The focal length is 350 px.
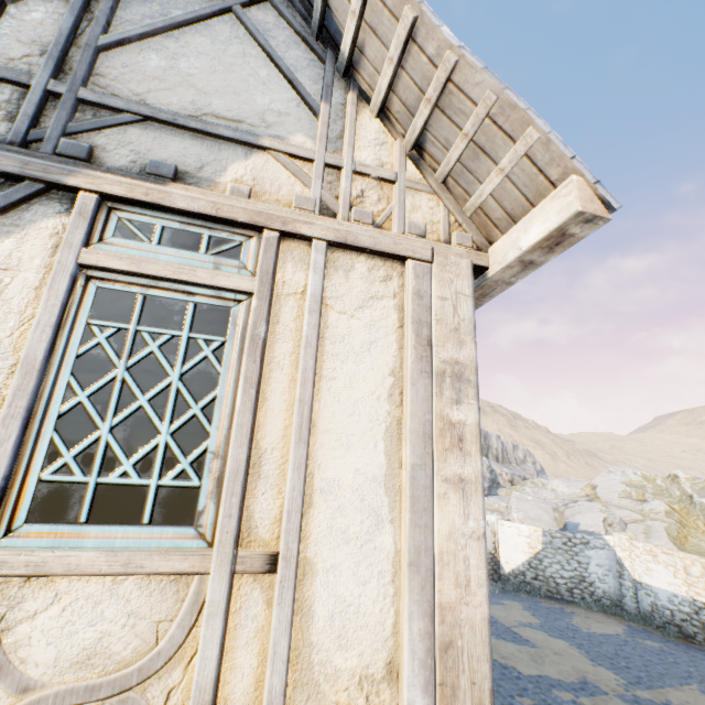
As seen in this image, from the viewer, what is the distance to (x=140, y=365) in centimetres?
183

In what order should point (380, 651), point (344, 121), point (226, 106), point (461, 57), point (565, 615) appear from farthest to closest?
1. point (565, 615)
2. point (344, 121)
3. point (226, 106)
4. point (461, 57)
5. point (380, 651)

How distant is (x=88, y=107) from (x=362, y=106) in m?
1.96

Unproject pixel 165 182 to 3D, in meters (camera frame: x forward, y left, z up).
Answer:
(2.22, 1.17, 1.07)

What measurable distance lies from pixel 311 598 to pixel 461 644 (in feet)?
2.80

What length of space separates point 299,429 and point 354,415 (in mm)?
334

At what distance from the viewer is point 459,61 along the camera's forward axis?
224 cm

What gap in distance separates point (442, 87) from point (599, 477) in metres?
33.0

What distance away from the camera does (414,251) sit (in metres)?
2.44

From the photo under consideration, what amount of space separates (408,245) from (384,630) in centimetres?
226

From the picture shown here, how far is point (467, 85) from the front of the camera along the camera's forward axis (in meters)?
2.29

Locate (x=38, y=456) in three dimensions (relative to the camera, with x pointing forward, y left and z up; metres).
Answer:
(1.61, 1.44, -0.48)

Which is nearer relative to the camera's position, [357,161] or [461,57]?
[461,57]

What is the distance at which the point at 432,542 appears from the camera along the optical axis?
1933 millimetres

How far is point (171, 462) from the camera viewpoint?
1746 mm

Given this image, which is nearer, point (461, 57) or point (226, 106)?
point (461, 57)

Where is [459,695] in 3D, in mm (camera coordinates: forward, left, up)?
(1795, -547, -1747)

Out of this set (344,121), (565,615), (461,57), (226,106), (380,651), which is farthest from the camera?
(565,615)

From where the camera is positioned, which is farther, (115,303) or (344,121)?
(344,121)

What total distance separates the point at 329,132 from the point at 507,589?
21605 millimetres

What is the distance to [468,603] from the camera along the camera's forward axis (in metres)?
1.93

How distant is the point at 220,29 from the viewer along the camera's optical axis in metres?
2.75

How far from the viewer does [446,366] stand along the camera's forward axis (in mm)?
2311
